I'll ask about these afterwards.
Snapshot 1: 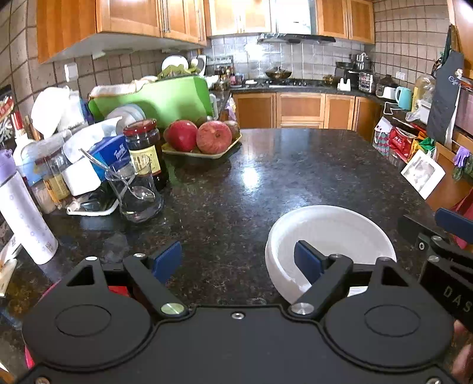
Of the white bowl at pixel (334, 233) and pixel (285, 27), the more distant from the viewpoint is pixel (285, 27).
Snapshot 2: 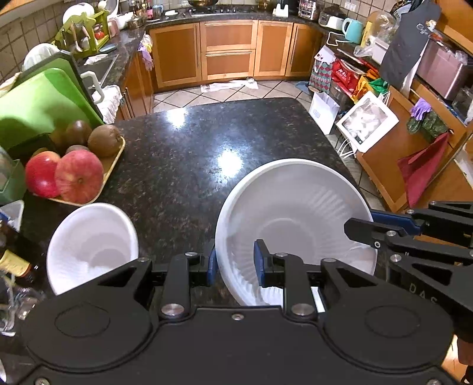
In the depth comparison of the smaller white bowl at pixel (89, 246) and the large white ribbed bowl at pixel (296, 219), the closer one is the large white ribbed bowl.
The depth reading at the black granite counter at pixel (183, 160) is 13.3 inches.
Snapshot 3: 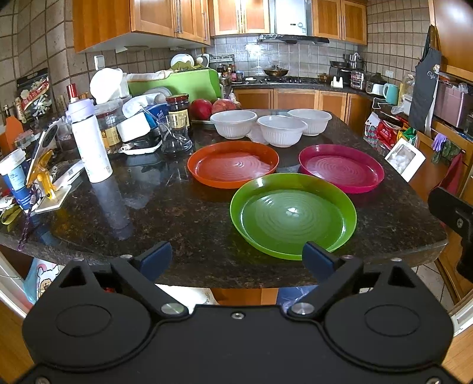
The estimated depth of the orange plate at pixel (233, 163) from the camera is 17.8 inches.
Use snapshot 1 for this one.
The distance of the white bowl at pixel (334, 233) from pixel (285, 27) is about 105.6 inches.
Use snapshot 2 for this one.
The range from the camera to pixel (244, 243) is 6.5 inches.
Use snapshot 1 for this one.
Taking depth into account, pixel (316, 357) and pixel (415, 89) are 88.3 inches apart.
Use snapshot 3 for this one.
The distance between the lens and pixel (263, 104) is 100.0 inches.
